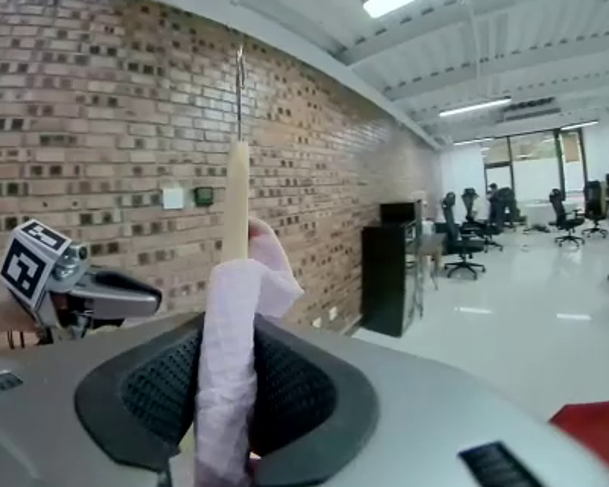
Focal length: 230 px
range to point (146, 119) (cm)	77
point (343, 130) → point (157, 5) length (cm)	195
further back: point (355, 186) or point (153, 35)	point (355, 186)
